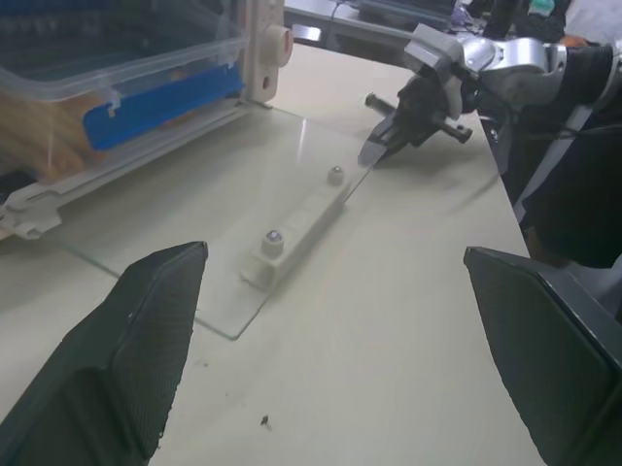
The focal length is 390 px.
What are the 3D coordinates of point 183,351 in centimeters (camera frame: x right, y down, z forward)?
(-2.8, 2.6, 8.3)

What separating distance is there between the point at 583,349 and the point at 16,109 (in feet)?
0.814

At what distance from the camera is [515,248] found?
11.74 inches

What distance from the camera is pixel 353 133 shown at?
41.4 cm

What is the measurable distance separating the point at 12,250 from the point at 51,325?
6.6 centimetres

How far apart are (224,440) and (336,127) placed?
33.9cm

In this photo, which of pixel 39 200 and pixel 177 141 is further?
pixel 177 141

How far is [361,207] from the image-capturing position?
1.006 ft

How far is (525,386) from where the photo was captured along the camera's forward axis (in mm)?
74

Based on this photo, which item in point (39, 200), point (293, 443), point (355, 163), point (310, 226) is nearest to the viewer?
point (293, 443)

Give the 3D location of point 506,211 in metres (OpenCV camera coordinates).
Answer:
(0.175, -0.021, 0.341)

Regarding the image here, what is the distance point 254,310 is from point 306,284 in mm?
36

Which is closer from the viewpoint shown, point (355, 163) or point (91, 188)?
point (91, 188)

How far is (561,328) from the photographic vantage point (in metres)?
0.065

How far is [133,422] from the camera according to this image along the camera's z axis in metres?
0.063

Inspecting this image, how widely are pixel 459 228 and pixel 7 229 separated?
0.302 m

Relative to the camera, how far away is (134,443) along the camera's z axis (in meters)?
0.064

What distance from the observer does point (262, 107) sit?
1.411ft

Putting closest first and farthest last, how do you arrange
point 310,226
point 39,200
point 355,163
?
1. point 39,200
2. point 310,226
3. point 355,163

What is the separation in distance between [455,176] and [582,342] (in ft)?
1.093

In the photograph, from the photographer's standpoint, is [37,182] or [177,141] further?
[177,141]

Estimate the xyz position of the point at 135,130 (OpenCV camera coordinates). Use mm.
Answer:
(-113, -67, 246)

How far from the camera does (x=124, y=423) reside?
6.2 cm
